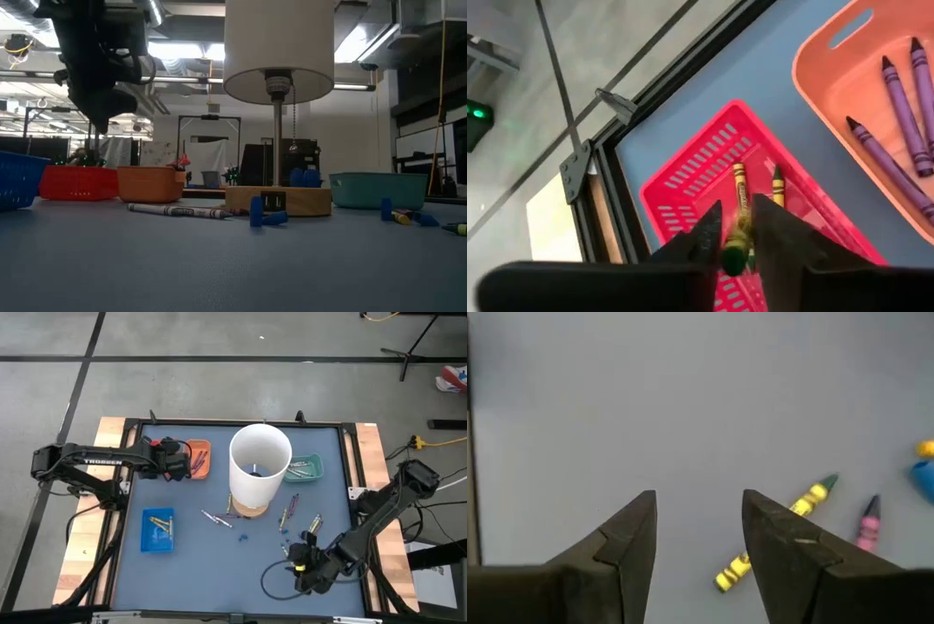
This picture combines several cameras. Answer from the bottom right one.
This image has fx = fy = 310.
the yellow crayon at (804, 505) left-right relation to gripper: right
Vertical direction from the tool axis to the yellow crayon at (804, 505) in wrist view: down
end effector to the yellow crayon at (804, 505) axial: 5 centimeters
